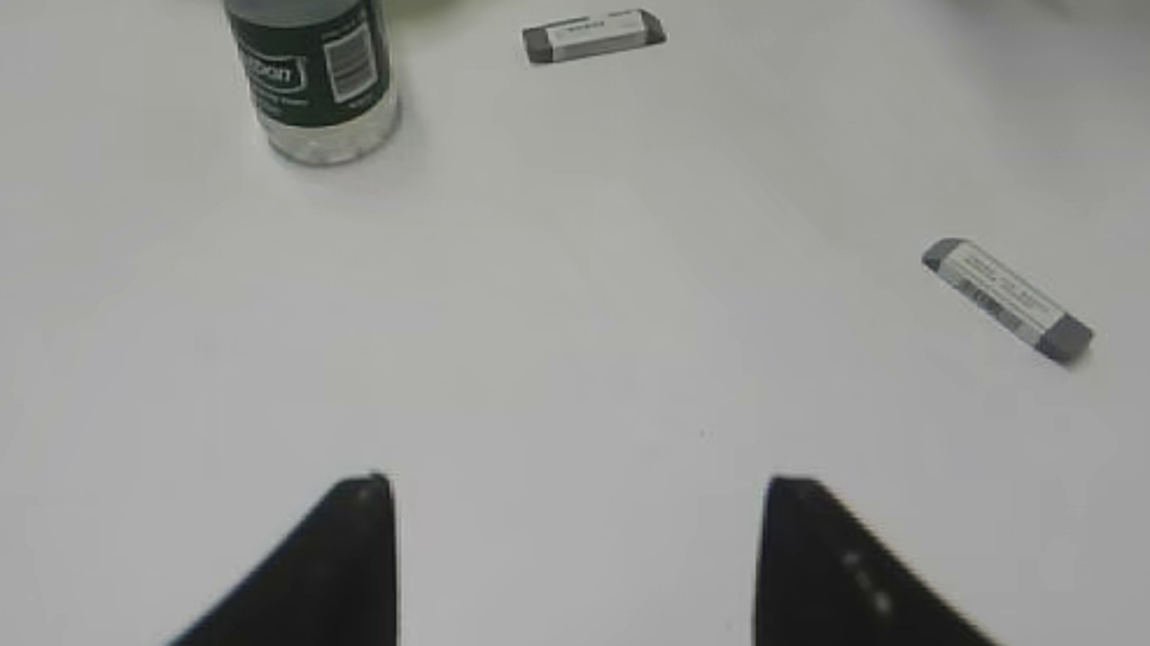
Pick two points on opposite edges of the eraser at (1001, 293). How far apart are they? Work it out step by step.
Physical span ≈ 6.6 cm
Edges: (934, 244), (1084, 354)
Apparent span = √((1084 − 934)² + (354 − 244)²) = 186 px
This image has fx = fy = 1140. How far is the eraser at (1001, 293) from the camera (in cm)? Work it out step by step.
Depth = focal length × physical span ÷ apparent span = 1140 × 6.6 ÷ 186 = 40.5 cm
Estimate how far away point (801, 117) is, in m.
0.498
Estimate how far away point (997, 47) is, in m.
0.523
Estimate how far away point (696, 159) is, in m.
0.483
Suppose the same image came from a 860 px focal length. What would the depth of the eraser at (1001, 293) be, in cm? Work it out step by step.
Depth = focal length × physical span ÷ apparent span = 860 × 6.6 ÷ 186 = 30.5 cm
